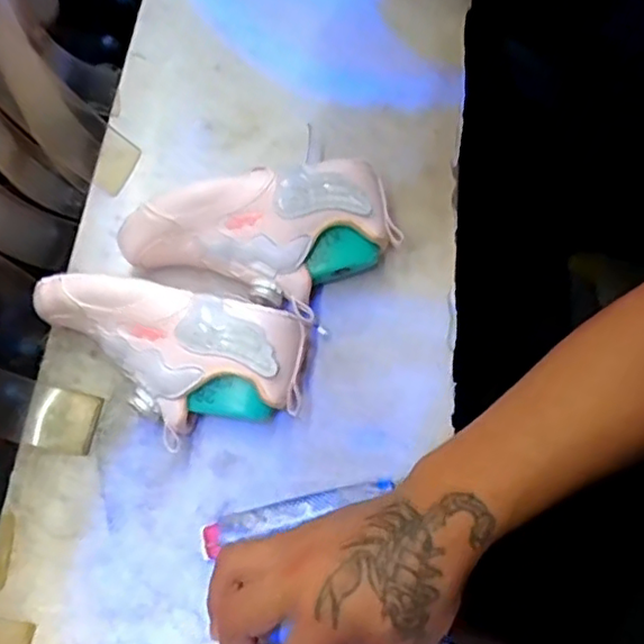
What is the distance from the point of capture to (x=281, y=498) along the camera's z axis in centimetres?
44.2

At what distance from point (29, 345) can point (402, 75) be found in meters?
0.372

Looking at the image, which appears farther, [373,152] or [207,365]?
[373,152]

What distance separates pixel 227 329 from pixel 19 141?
21.7 cm

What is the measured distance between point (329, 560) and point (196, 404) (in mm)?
142

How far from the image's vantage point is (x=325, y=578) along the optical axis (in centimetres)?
34.3

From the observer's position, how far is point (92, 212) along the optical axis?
54.5cm

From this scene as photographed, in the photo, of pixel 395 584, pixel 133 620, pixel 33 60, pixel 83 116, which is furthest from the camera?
pixel 83 116

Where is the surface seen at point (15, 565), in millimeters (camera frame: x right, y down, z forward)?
(-200, 159, 445)

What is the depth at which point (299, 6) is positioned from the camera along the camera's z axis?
0.583 m

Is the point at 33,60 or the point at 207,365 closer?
the point at 207,365

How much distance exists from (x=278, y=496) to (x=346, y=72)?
14.14 inches

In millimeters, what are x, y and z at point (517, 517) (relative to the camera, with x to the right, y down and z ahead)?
(101, 101, 351)

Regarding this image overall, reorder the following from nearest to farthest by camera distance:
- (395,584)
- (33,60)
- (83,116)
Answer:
(395,584) < (33,60) < (83,116)

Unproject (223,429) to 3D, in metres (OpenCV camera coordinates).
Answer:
(-0.068, 0.074, 0.467)

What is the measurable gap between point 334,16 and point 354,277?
0.805 feet

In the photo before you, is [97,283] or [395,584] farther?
[97,283]

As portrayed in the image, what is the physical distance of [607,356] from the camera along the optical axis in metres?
0.363

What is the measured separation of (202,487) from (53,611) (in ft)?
0.389

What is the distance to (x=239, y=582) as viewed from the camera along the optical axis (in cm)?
38.1

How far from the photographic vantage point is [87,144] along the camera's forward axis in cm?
56.1

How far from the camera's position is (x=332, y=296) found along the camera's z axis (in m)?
0.496

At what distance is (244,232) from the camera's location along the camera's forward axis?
0.460m
